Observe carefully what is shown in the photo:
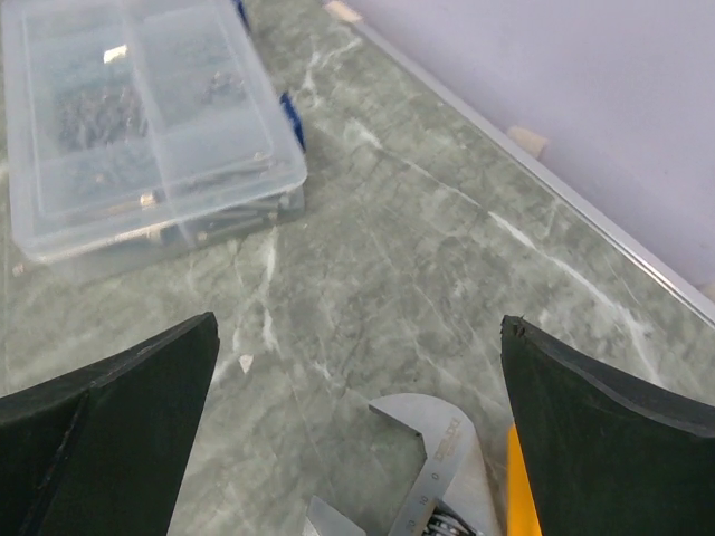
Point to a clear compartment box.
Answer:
(137, 124)

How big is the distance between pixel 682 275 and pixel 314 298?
0.730 ft

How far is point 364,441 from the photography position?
0.211 metres

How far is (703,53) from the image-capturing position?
213mm

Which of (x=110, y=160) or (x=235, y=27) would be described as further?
(x=235, y=27)

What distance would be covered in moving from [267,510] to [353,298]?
103mm

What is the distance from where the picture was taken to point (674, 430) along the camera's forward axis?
6.3 centimetres

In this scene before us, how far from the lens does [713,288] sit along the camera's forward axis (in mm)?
273

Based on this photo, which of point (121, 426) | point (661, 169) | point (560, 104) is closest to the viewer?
point (121, 426)

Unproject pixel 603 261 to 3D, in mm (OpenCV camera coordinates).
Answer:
(135, -3, 260)

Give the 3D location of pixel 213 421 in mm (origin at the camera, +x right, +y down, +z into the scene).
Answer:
(-63, 68, 216)

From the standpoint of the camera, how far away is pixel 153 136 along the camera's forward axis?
0.840 ft

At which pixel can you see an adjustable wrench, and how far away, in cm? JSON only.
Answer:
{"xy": [434, 462], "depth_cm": 19.2}

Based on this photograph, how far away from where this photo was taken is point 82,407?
0.084m

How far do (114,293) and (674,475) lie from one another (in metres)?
0.250

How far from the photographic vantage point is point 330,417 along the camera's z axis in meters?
0.217

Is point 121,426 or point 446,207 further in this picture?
point 446,207

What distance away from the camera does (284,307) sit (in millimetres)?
245

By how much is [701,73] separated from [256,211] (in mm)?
225
